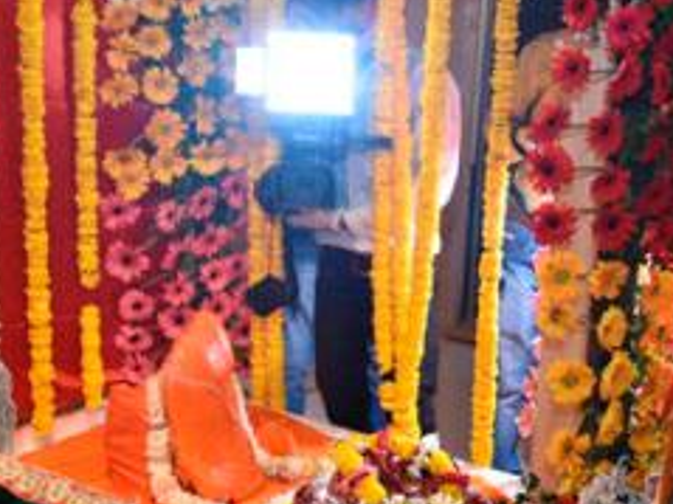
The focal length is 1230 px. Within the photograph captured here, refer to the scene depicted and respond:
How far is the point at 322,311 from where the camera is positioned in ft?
15.9

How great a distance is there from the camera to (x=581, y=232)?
3644mm

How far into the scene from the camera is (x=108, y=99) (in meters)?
4.40

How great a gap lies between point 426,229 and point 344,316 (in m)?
0.64

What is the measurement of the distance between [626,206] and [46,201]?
1919 millimetres

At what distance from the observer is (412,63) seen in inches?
181

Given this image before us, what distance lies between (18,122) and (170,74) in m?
0.57

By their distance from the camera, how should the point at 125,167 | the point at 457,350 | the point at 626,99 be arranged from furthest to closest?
the point at 457,350 → the point at 125,167 → the point at 626,99

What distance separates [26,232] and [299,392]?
1257mm

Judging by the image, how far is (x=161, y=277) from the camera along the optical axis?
4656 mm

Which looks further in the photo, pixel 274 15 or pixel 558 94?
pixel 274 15

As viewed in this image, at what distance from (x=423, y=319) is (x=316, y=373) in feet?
2.42

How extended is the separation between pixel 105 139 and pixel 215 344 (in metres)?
0.87

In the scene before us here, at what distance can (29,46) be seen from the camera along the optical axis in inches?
163

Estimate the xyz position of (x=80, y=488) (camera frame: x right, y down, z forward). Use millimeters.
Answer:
(-717, 676, 3605)

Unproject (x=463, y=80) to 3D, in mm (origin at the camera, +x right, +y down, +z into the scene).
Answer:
(623, -834, 6048)

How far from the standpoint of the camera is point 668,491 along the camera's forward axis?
413 centimetres

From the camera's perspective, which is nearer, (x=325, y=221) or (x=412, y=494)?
(x=412, y=494)

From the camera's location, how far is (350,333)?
190 inches

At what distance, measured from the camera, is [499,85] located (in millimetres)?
3965

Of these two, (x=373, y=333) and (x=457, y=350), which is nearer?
(x=373, y=333)

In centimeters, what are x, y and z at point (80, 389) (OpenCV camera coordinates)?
(-90, 50, 454)

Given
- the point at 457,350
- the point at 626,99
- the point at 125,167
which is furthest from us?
the point at 457,350
